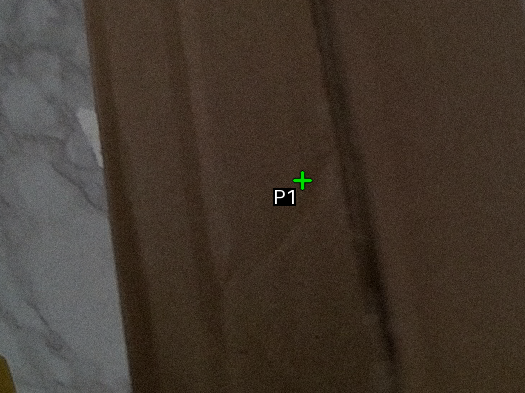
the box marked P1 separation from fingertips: 3.8 centimetres
